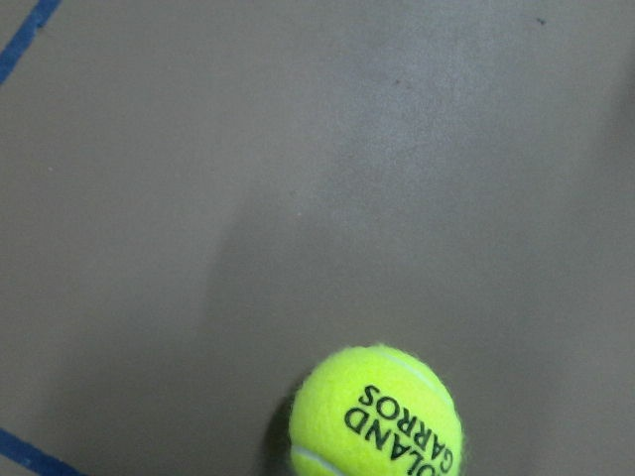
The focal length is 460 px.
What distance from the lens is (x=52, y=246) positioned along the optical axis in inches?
8.67

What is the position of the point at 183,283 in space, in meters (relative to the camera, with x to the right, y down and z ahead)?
(-0.066, 0.023, 0.222)

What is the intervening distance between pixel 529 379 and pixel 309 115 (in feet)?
0.564

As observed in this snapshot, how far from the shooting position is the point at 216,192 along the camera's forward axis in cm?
22.7

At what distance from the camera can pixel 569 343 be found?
23.0 cm

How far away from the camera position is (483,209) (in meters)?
0.234

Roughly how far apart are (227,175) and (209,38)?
72mm

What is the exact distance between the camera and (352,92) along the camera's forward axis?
237mm

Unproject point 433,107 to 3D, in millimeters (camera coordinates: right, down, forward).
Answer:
(59, -67, 238)

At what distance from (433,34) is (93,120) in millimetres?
180

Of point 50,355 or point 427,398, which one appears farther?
point 50,355

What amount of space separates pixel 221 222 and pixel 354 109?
0.089m

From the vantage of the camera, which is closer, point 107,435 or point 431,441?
point 431,441

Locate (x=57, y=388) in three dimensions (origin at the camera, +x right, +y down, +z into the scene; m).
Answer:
(-0.122, 0.071, 0.214)

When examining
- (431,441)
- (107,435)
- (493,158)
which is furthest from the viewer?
(493,158)

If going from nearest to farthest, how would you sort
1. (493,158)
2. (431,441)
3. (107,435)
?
(431,441), (107,435), (493,158)

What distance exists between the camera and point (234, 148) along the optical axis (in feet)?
0.755

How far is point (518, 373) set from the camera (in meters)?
0.227

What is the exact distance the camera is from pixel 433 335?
22.6cm

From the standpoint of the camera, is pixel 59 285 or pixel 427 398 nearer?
pixel 427 398

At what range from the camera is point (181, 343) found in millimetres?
219

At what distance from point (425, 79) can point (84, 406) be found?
23.2 cm

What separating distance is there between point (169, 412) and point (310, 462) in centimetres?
8.4
